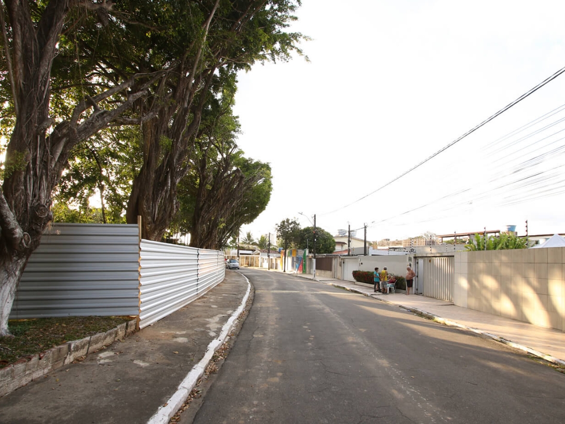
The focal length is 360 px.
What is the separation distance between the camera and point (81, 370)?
4959 mm

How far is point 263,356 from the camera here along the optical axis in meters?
6.27

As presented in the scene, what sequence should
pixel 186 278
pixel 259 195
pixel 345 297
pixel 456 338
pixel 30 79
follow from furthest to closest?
pixel 259 195
pixel 345 297
pixel 186 278
pixel 456 338
pixel 30 79

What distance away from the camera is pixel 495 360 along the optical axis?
642 cm

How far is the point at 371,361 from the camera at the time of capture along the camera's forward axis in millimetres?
5922

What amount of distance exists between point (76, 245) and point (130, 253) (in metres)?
1.00

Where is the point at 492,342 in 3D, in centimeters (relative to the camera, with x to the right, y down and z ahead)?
(481, 298, 813)

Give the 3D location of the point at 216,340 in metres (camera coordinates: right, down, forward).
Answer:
(-1.30, 2.53, 7.10)

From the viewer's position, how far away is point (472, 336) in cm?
878

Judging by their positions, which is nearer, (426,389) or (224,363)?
(426,389)

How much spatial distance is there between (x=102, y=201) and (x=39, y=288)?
9.92 metres

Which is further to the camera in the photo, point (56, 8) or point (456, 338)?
point (456, 338)

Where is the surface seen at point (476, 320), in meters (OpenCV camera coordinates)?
(5.88, 3.27, 10.75)

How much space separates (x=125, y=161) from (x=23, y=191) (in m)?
10.7

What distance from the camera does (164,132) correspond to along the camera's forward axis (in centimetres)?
1163

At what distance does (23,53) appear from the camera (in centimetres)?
583

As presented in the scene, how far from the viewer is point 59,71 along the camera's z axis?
10491 millimetres

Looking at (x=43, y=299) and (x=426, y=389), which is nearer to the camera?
(x=426, y=389)

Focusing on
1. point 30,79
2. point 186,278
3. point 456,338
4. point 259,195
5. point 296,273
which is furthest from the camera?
point 296,273

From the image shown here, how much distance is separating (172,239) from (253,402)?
28.6 metres

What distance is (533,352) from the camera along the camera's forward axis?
7.06 metres

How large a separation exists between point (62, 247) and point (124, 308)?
167cm

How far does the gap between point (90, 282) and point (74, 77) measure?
23.4 ft
